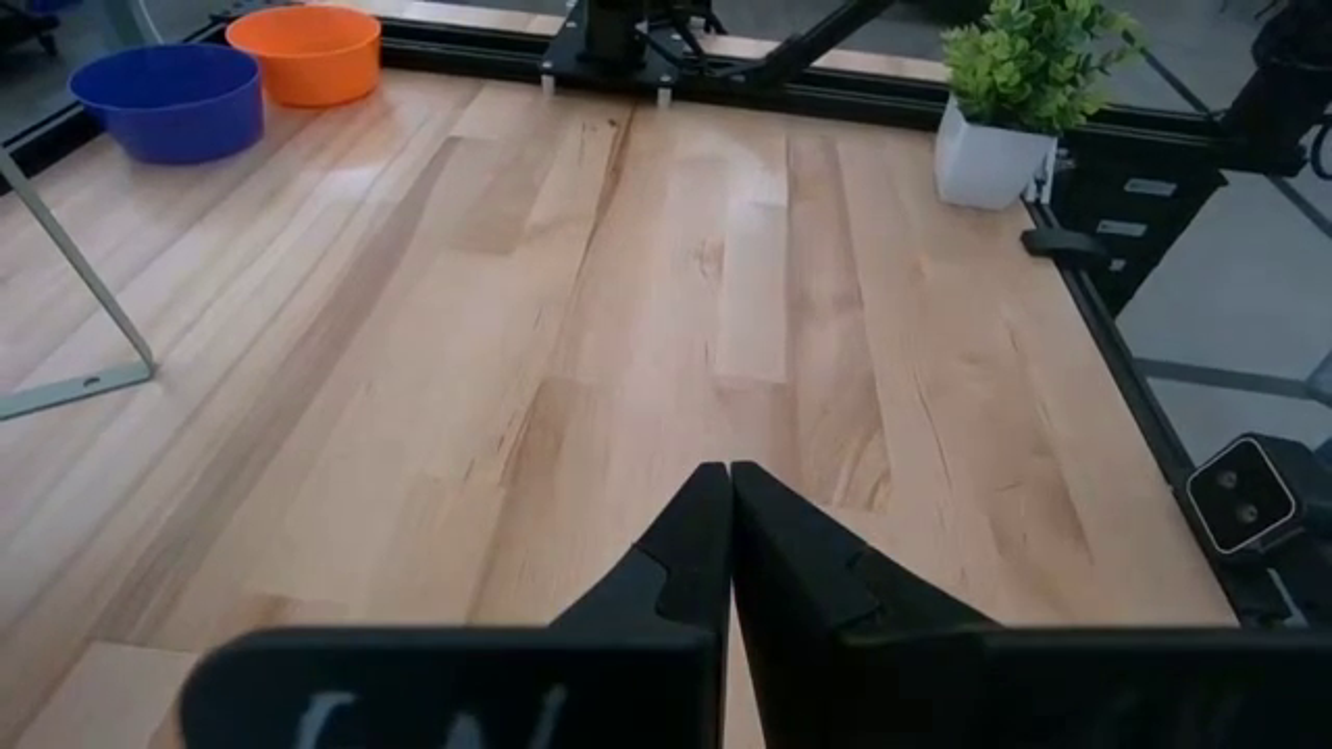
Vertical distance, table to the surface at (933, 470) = 0.0 centimeters.
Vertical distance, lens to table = 27.1 centimeters.
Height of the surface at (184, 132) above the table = 2.6 centimeters.
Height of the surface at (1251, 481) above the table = 4.3 centimeters.
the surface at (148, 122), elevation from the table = 3.5 centimeters.
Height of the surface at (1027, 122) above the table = 7.9 centimeters.
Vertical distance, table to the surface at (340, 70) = 2.9 centimeters.
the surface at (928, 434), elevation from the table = 0.0 centimeters.
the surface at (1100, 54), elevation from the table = 12.5 centimeters.
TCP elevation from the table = 18.1 centimeters.
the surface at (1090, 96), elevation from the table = 10.2 centimeters.
